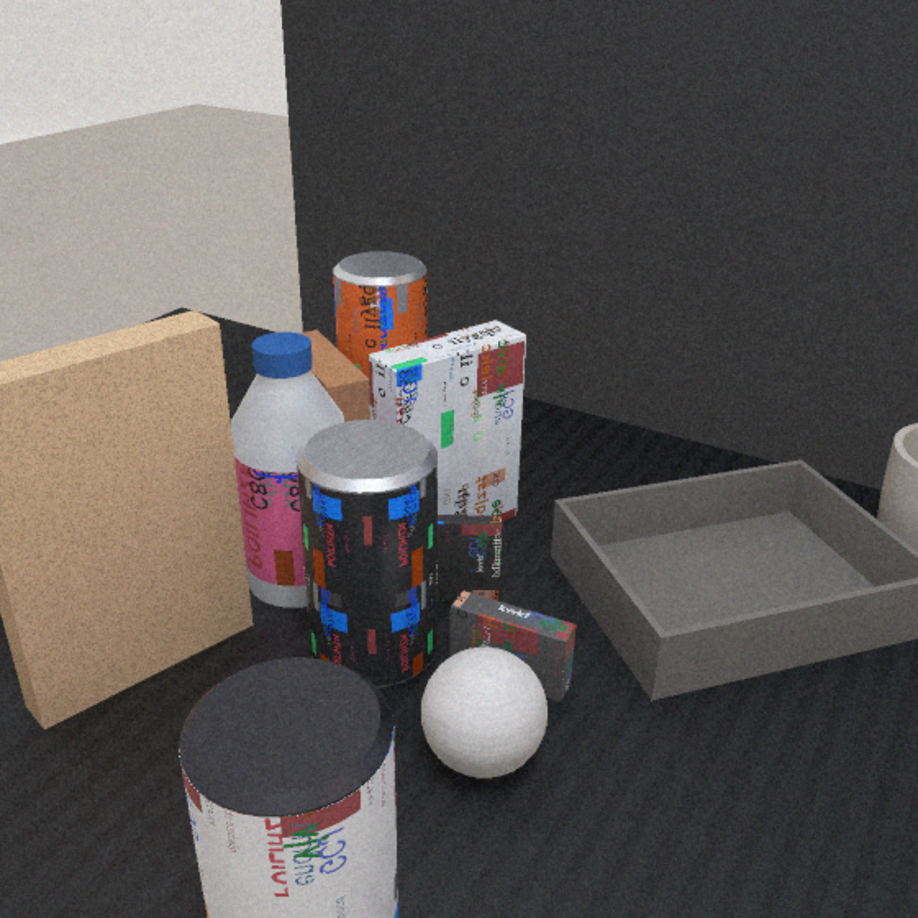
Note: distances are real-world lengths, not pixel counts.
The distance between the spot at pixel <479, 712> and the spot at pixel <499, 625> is 7.3 centimeters.
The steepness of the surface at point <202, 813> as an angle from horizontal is 89 deg.
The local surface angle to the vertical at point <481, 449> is 0 deg.
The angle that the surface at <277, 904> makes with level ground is 90 deg.
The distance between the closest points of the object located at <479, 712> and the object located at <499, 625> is 2.1 centimeters.
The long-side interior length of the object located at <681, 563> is 16.2 centimeters.
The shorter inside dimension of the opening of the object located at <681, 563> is 12.2 centimeters.
